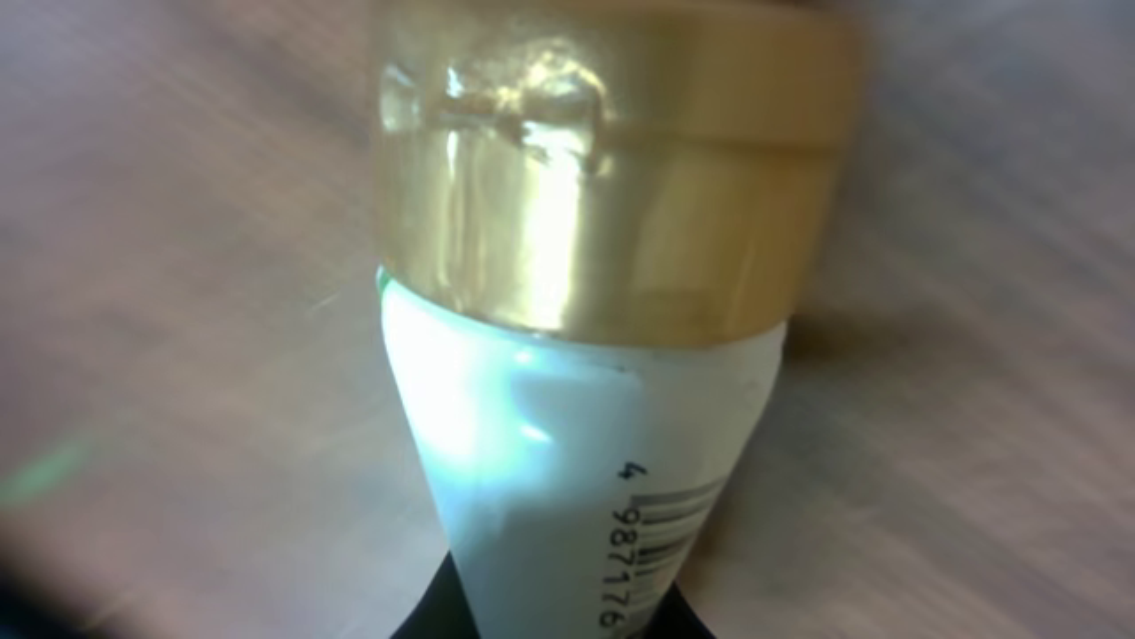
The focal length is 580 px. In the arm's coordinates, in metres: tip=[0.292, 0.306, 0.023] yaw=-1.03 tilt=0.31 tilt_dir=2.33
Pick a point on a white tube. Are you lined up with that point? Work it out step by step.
White tube: at (600, 504)
Going straight down, the gripper lands at: (606, 417)
Offset right in the picture: about 0.009 m
Offset up in the picture: about 0.018 m, after correcting for the viewing angle (in raw pixels, the point is below the landing spot)
Picture right, in the arm's axes = (cos(yaw), sin(yaw)) = (cos(-1.03), sin(-1.03)) = (0.515, -0.857)
Picture up, in the arm's axes = (-sin(yaw), cos(yaw)) = (0.857, 0.515)
Move = offset right * picture right + offset up * picture up = 0.009 * (0.515, -0.857) + 0.018 * (0.857, 0.515) = (0.020, 0.002) m
Goal = tip + move = (0.292, 0.306) + (0.020, 0.002) = (0.312, 0.308) m
Distance to move = sqrt(0.020^2 + 0.002^2) = 0.02010 m
Lined up (within 0.02 m)? 0.02010 >= 0.02, so no
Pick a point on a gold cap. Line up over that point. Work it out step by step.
Gold cap: at (612, 134)
Going straight down, the gripper lands at: (606, 417)
Offset right in the picture: about 0.000 m
Offset up in the picture: about 0.058 m
Picture right, in the arm's axes = (cos(yaw), sin(yaw)) = (cos(-1.03), sin(-1.03)) = (0.515, -0.857)
Picture up, in the arm's axes = (-sin(yaw), cos(yaw)) = (0.857, 0.515)
Move = offset right * picture right + offset up * picture up = 0.000 * (0.515, -0.857) + 0.058 * (0.857, 0.515) = (0.050, 0.030) m
Goal = tip + move = (0.292, 0.306) + (0.050, 0.030) = (0.342, 0.336) m
Distance to move = sqrt(0.050^2 + 0.030^2) = 0.058 m
Lined up already (within 0.02 m)? 0.058 >= 0.02, so no
